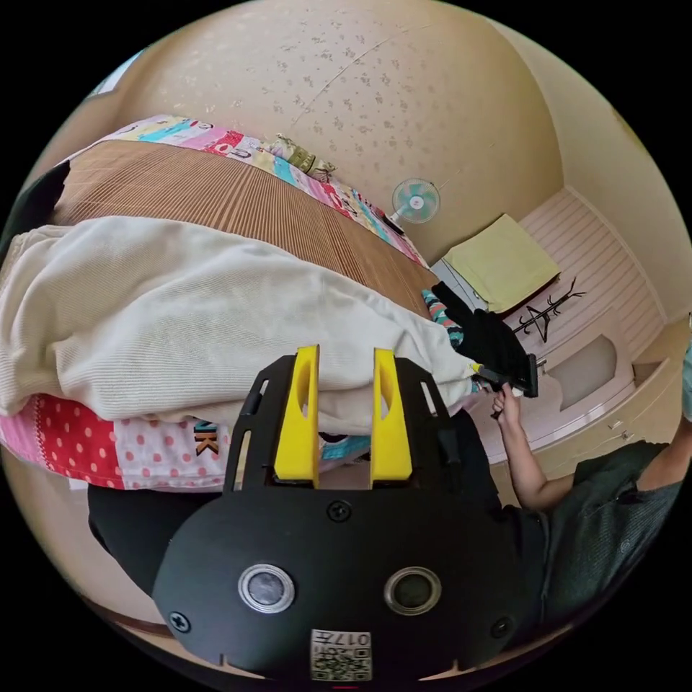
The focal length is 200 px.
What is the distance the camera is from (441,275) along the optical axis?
7.494 ft

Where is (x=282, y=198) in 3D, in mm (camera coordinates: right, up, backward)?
(-230, 538, -568)

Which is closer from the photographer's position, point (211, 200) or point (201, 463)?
point (201, 463)

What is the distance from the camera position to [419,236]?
6.458 feet

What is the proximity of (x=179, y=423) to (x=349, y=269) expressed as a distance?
585mm

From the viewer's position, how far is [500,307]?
183.8 cm

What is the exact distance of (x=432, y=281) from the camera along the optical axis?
4.165 ft

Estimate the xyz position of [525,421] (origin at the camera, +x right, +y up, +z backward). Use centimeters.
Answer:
(223.0, -85.9, -190.3)

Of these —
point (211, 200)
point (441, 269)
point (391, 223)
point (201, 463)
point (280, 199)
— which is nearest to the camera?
point (201, 463)

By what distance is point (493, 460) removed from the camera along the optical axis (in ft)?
7.15

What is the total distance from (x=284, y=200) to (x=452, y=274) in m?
2.26

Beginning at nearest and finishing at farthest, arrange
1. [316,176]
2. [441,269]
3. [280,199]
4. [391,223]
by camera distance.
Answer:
[280,199] < [316,176] < [391,223] < [441,269]

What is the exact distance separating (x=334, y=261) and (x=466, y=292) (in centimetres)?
211.3

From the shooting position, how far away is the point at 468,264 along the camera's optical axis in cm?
205.6

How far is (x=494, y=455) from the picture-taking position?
2.18 meters

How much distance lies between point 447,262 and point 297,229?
2342 mm

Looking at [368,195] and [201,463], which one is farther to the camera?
[368,195]

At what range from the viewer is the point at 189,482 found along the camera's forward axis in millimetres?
151

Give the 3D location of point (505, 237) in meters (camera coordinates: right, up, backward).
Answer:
(1.877, 1.373, -1.753)

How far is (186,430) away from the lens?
6.30 inches

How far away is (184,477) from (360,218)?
1.31m

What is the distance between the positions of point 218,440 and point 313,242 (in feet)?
1.84

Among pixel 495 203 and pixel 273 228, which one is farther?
pixel 495 203
